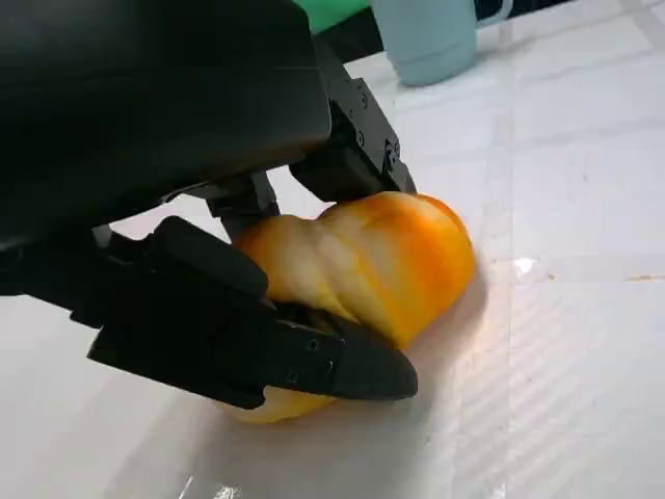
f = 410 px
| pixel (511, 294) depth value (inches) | 6.1 |
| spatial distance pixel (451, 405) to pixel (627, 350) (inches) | 2.2 |
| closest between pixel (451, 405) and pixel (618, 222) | pixel (451, 405) |
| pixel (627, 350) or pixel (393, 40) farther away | pixel (393, 40) |
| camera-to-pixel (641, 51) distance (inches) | 10.1 |
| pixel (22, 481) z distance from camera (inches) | 7.0 |
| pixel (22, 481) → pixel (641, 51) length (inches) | 16.2 |
